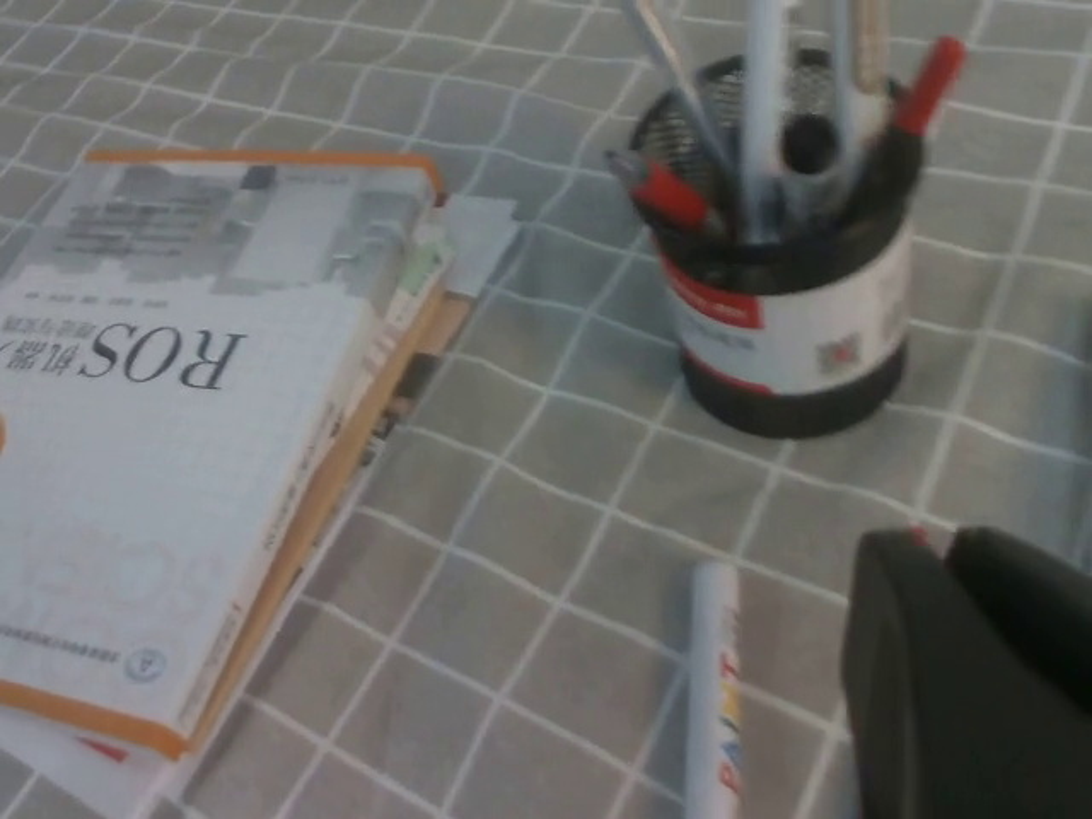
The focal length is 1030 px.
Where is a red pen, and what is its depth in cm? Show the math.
Pixel: (645, 180)
Opposite edges: (656, 212), (678, 177)
Span in pixels = √((678 − 656)² + (212 − 177)²) = 41 px
Physical span ≈ 1.2 cm
Depth = focal length × physical span ÷ span in pixels = 1030 × 1.2 ÷ 41 = 30.1 cm
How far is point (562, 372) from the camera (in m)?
0.412
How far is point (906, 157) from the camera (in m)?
0.296
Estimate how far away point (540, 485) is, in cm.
38.2
